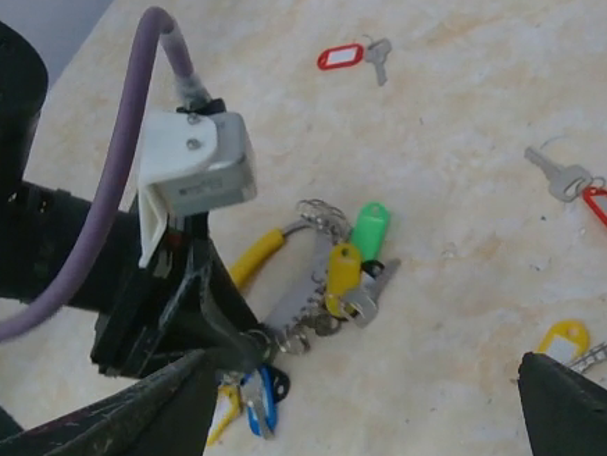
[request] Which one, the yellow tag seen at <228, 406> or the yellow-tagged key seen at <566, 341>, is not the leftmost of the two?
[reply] the yellow-tagged key
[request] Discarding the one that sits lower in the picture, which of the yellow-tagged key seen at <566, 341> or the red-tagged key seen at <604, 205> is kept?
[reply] the red-tagged key
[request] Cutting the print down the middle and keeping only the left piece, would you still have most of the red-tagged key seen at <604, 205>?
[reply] no
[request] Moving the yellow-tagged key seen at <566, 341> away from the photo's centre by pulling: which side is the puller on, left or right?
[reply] right
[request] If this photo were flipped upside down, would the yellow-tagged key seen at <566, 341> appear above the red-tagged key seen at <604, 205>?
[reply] yes
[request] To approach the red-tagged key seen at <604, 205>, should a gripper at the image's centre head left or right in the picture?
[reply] right
